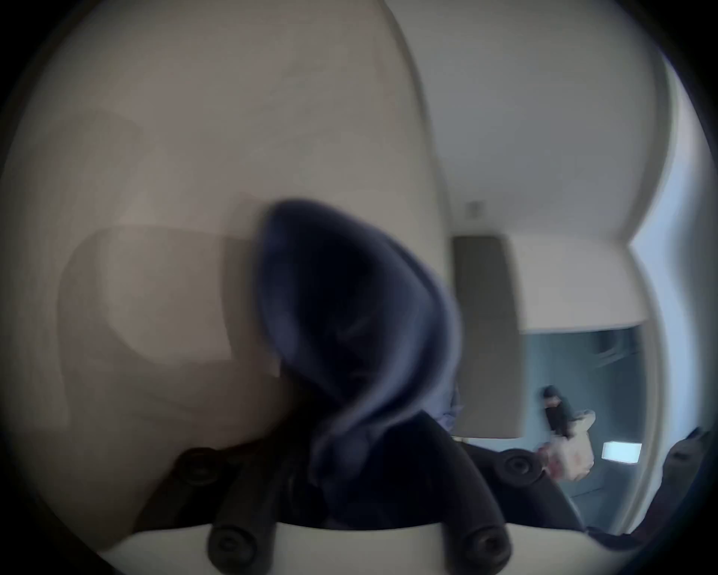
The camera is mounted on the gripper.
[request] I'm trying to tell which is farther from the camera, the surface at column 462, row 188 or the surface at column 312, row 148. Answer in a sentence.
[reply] Of the two, the surface at column 462, row 188 and the surface at column 312, row 148, the farther is the surface at column 462, row 188.
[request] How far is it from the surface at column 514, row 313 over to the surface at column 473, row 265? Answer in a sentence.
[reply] Measured point to point, the surface at column 514, row 313 and the surface at column 473, row 265 are 0.48 metres apart.
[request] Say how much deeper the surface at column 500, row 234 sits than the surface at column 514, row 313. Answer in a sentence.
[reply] The distance from the camera to the surface at column 500, row 234 minus the distance to the surface at column 514, row 313 comes out to 0.31 metres.
